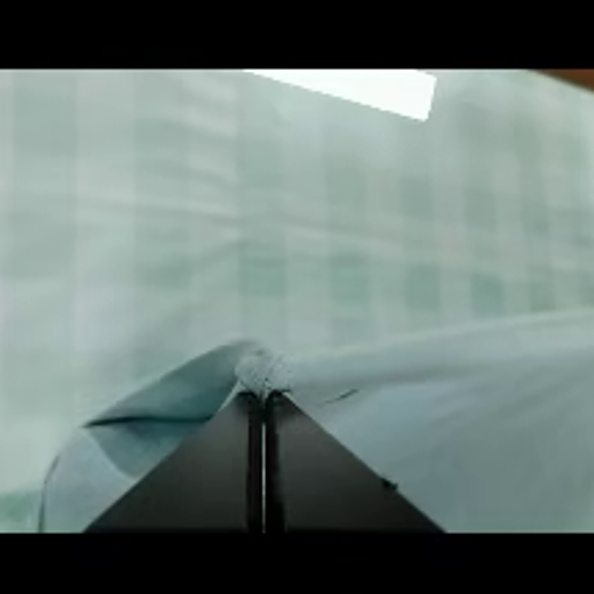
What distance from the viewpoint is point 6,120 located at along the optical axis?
0.402m

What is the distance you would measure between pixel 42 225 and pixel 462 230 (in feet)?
1.181

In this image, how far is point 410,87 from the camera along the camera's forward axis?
1.945 feet

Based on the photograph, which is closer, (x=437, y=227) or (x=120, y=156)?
(x=120, y=156)

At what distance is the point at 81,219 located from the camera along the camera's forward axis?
41.4cm

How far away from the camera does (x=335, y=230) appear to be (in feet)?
1.706

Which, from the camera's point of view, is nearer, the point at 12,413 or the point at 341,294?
the point at 12,413

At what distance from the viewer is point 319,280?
0.503 meters

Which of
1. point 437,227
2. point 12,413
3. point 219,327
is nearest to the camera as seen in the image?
point 12,413

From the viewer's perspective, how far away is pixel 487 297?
597mm

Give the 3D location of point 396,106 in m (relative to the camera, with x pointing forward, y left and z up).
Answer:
(0.581, -0.086, 0.165)

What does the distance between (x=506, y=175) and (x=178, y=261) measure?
354 millimetres

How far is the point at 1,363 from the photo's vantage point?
14.57 inches

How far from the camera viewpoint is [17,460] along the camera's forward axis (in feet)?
1.192

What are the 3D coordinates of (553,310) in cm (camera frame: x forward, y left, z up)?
(64.2, -24.5, -1.3)

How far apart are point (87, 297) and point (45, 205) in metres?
0.061

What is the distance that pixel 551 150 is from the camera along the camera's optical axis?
26.97 inches

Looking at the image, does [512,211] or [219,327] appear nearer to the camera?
[219,327]

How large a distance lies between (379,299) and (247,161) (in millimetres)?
150

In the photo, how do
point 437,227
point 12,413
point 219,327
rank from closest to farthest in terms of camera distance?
1. point 12,413
2. point 219,327
3. point 437,227

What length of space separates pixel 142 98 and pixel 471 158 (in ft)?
1.027

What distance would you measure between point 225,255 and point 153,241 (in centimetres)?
5.3

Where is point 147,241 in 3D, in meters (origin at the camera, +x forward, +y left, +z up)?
(0.435, 0.098, 0.036)
